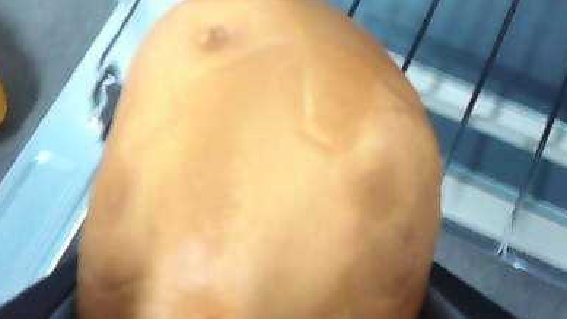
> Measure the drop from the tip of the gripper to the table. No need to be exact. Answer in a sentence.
I'd estimate 14 cm.
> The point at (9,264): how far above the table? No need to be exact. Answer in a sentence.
It's 2 cm up.
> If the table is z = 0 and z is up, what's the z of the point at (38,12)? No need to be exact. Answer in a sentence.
It's 0 cm up.
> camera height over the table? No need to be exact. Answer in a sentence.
It's 28 cm up.
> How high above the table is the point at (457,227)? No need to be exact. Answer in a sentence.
It's 2 cm up.
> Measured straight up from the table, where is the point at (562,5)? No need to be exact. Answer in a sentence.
Its height is 4 cm.
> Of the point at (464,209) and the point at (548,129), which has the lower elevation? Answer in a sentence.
It's the point at (464,209).
